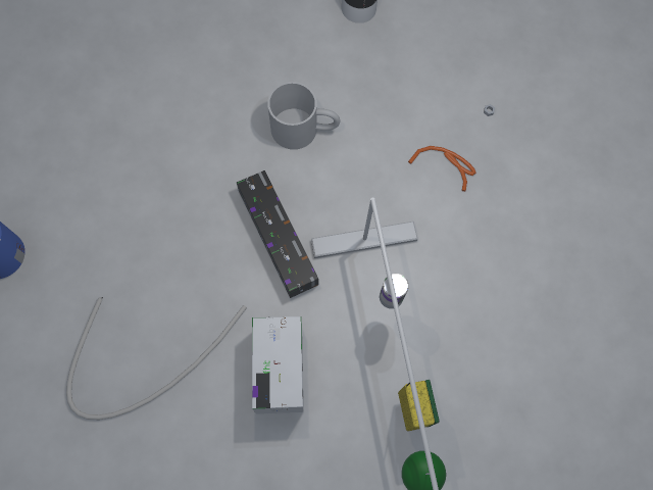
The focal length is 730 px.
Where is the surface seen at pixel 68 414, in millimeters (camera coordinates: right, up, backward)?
(-356, -235, -1028)

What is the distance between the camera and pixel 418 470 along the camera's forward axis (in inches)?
35.30

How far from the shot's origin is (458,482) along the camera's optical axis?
3.299 ft

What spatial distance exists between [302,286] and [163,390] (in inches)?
9.51

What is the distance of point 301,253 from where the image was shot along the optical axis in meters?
1.06

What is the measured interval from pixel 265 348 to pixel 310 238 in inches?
8.07

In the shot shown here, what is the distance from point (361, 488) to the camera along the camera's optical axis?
1002mm

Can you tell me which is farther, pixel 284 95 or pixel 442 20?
pixel 442 20

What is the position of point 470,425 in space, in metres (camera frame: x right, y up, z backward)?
(0.206, -0.257, -1.030)

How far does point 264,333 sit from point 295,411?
0.411 ft

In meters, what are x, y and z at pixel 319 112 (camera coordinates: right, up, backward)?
(-0.010, 0.199, -1.100)

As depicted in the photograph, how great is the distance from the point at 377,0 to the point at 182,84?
348 millimetres

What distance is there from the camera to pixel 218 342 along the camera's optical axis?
1.06 m

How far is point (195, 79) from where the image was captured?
3.918 ft

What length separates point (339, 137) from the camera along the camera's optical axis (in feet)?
3.83

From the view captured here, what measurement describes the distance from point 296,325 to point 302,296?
0.312ft

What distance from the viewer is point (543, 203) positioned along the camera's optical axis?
3.731 ft

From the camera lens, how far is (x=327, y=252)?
3.589 ft

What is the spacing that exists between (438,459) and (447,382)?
0.523ft
